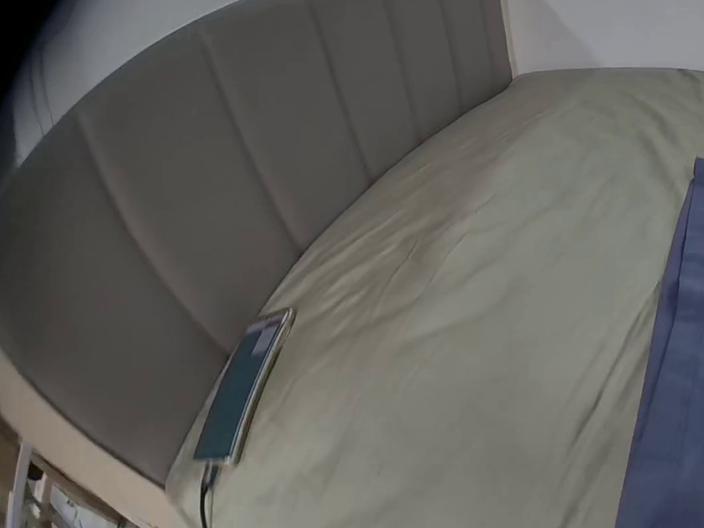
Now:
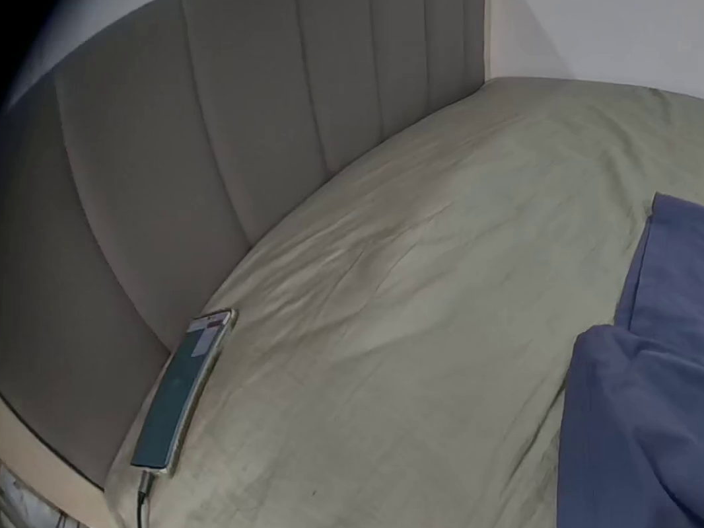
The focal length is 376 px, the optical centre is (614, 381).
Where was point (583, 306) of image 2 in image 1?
[634, 279]
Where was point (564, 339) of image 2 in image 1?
[618, 309]
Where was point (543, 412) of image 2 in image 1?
[603, 377]
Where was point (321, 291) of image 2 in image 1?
[377, 284]
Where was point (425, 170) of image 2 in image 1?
[467, 165]
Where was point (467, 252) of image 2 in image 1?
[518, 236]
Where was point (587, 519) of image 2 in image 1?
[651, 477]
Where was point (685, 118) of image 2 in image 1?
out of view
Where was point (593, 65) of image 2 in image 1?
[618, 51]
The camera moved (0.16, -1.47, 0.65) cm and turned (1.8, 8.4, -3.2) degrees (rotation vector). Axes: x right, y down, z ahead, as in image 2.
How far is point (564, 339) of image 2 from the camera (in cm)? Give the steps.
Same point in image 1: (618, 309)
Lens distortion: small
Corrected for the turn = (618, 309) rotated by (-1.8, -8.4, 3.2) degrees = (566, 319)
Parallax in y = 319 - 339 = -20 px
Pixels from centre = 319 - 381 = -62 px
Depth = (focal length · move down - pixels from centre · move ahead) / parallax = (376 · (-1.47) - (-62) · 0.65) / (-20) = (-552.72 - (-40.3)) / (-20) = -512.42 / (-20) = 25.6 cm
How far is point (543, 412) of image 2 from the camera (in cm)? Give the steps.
Same point in image 1: (603, 377)
Lens distortion: small
Corrected for the turn = (603, 377) rotated by (-1.8, -8.4, 3.2) degrees = (547, 387)
Parallax in y = 387 - 412 = -25 px
Pixels from centre = 387 - 381 = 6 px
Depth = (focal length · move down - pixels from centre · move ahead) / parallax = (376 · (-1.47) - 6 · 0.65) / (-25) = (-552.72 - 3.9) / (-25) = -556.62 / (-25) = 22.3 cm
